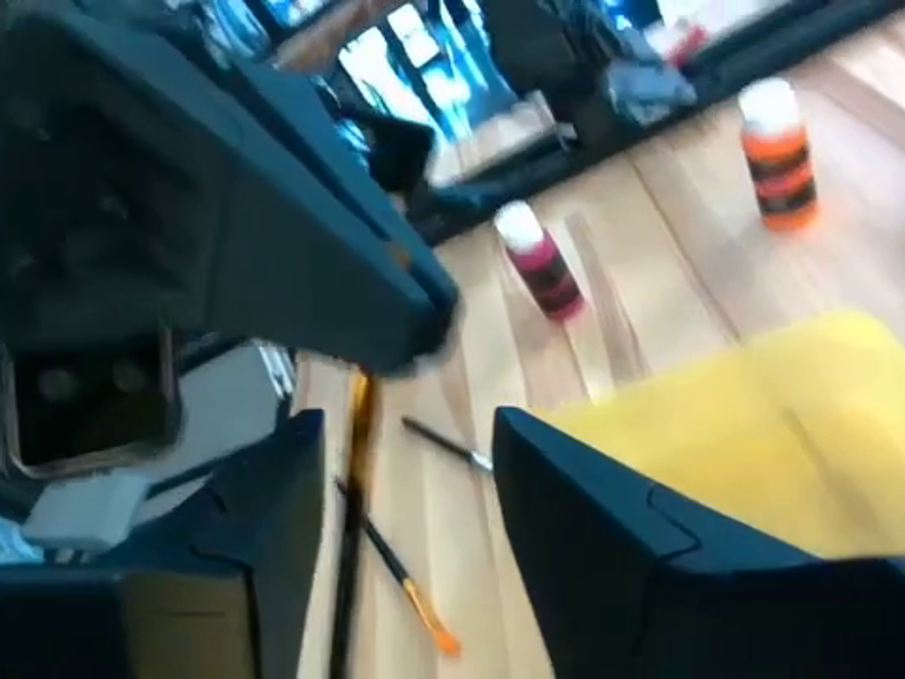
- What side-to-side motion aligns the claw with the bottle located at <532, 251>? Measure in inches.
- 4 in right
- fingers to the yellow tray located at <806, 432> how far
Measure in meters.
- 0.32 m
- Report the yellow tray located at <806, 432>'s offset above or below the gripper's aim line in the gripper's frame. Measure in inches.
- 4 in down
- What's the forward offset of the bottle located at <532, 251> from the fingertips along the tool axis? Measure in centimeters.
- 33 cm
